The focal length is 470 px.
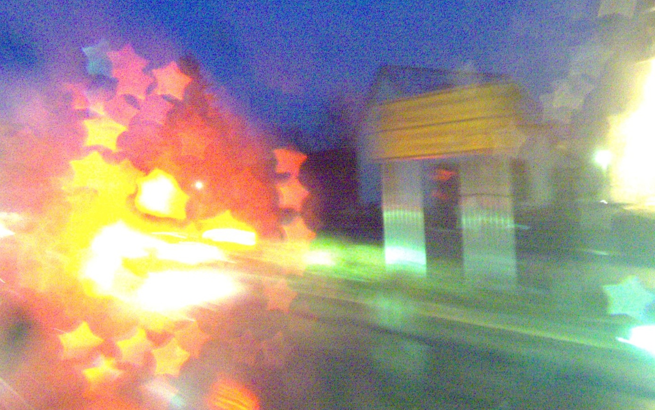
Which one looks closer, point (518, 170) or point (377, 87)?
point (518, 170)

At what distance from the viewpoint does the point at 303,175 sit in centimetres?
3490

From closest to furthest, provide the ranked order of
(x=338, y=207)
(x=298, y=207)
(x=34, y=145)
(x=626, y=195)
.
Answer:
1. (x=626, y=195)
2. (x=338, y=207)
3. (x=298, y=207)
4. (x=34, y=145)

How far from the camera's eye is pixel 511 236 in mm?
6108

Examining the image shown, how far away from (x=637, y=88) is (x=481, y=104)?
439 inches

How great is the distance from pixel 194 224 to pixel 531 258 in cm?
417

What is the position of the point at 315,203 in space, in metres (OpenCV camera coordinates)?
(-0.85, -0.13, 33.28)

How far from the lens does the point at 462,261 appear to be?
21.9 ft

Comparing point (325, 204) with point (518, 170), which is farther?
point (325, 204)

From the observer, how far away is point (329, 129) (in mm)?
49190

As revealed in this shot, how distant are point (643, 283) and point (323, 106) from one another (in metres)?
44.0

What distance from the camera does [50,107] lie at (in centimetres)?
293

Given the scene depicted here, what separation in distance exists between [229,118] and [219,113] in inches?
347

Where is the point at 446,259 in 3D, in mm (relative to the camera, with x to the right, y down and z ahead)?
(1665, 743, 6617)

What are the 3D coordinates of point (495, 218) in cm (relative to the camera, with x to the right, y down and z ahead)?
(218, 16, 614)

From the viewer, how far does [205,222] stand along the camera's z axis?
499cm

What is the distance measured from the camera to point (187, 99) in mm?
63402

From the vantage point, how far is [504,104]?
19.7 ft

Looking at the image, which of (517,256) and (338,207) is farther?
(338,207)

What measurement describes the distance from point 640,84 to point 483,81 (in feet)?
36.5

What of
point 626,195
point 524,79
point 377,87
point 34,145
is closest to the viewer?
point 524,79

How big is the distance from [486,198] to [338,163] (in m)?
24.0

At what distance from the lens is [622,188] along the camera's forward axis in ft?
48.8
